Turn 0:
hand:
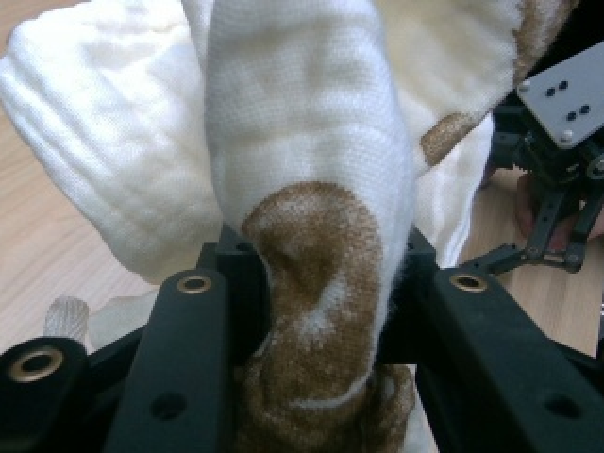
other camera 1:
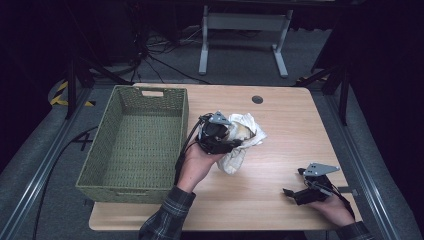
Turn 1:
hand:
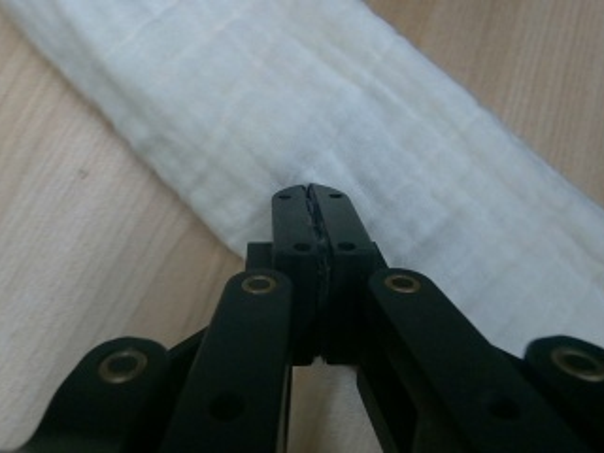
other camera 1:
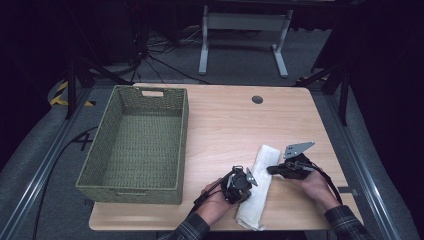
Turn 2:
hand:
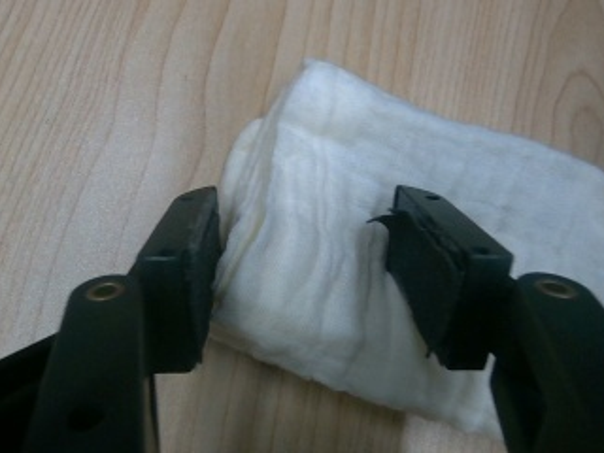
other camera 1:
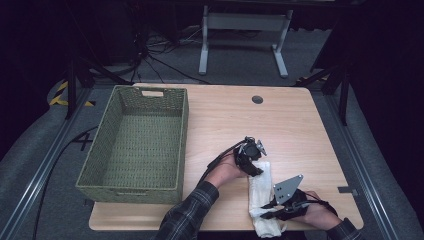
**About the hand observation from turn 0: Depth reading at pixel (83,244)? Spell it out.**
twenty-six centimetres

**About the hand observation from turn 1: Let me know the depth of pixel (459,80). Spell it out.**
thirteen centimetres

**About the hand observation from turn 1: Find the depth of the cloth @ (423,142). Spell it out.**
twelve centimetres

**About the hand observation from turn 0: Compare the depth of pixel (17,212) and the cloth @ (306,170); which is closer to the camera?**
the cloth @ (306,170)

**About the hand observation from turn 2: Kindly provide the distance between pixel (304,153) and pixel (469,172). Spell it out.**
four centimetres

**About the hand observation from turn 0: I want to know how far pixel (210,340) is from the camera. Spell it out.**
six centimetres

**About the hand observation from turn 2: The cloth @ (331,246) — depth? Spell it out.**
nine centimetres

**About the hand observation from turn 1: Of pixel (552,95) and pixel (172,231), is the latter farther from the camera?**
nope

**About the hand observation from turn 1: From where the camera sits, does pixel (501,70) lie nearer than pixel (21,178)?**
nope

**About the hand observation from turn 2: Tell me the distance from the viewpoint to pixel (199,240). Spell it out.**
eight centimetres

